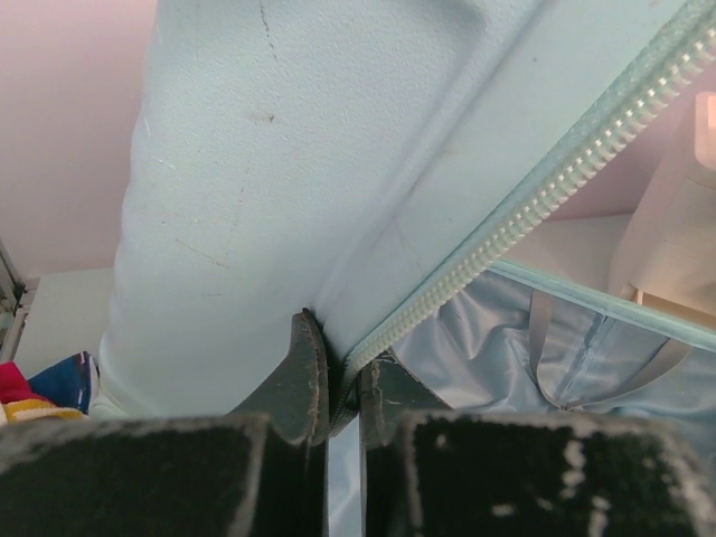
the spot at column 261, row 245 depth (from camera) (mm): 153
more remote of the spot at column 346, row 364 and the spot at column 45, row 219: spot at column 45, row 219
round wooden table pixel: not visible
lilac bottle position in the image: not in this picture
